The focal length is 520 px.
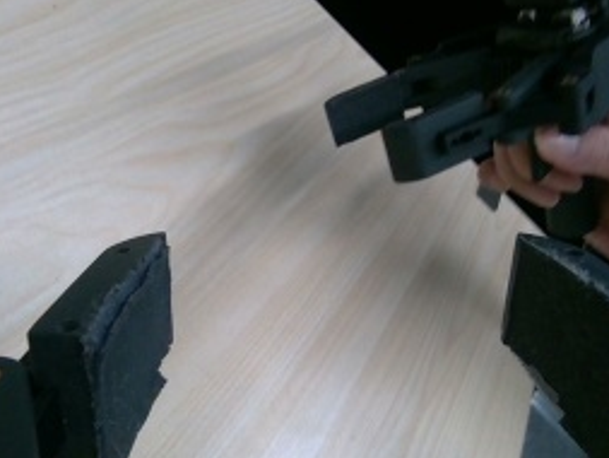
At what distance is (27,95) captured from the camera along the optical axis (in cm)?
23.3

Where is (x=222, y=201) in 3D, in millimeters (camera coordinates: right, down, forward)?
(-42, -14, 266)

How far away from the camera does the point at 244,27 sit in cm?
36.6

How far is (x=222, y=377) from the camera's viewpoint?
0.700 feet

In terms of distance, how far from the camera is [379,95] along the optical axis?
0.257 metres

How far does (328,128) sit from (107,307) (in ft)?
1.010

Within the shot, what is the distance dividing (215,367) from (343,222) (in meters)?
0.129

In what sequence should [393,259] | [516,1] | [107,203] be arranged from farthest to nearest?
[393,259], [516,1], [107,203]

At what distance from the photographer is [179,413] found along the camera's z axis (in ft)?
0.640

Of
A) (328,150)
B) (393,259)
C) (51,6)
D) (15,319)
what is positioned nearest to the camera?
(15,319)

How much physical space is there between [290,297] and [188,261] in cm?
5.3

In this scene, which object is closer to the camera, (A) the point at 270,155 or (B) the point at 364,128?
(B) the point at 364,128

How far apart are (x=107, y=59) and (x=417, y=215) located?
0.711ft

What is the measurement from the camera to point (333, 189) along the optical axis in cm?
32.3

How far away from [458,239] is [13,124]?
28.4 centimetres

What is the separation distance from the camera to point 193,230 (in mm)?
245

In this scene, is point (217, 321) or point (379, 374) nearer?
point (217, 321)

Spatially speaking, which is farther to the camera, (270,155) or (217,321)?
(270,155)

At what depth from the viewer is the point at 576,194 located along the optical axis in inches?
10.22

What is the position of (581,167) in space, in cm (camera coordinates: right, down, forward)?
(11.7, -2.6, 22.3)

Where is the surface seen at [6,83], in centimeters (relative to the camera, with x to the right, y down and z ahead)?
(-13.3, -6.5, 23.0)

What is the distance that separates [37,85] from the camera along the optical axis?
23.9cm

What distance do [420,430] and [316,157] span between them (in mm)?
169
